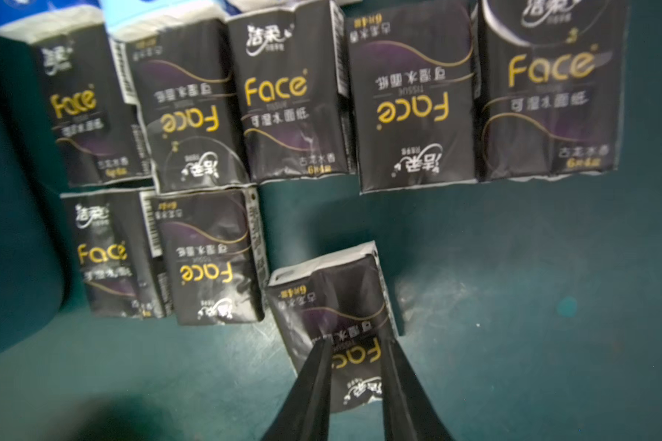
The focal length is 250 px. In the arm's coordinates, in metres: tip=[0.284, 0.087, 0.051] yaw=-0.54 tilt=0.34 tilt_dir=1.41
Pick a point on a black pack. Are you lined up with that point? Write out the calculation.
Black pack: at (409, 43)
Where the gripper would land: (348, 349)
Offset right in the image ≈ 0.019 m
Offset up in the image ≈ 0.110 m
Image right, in the arm's axes = (cos(yaw), sin(yaw)) = (cos(-0.54), sin(-0.54)) = (0.858, -0.514)
Image up, in the arm's axes = (-sin(yaw), cos(yaw)) = (0.514, 0.858)
Move = offset right × image right + offset up × image up = 0.019 × (0.858, -0.514) + 0.110 × (0.514, 0.858) = (0.073, 0.085) m
Target = tip + move = (0.284, 0.087) + (0.073, 0.085) = (0.357, 0.172) m
Length of the move = √(0.073² + 0.085²) = 0.112 m
Lined up (within 0.02 m)? 0.112 ≥ 0.02, so no
